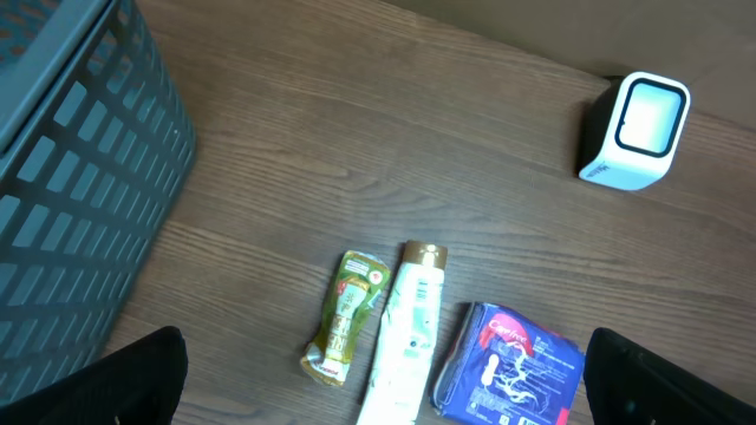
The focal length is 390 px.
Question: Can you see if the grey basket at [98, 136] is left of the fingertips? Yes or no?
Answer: Yes.

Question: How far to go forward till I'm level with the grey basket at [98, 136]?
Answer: Approx. 18.0cm.

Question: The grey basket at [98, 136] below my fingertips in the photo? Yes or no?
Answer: No.

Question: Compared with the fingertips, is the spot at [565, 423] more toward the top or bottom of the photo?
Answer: Bottom.

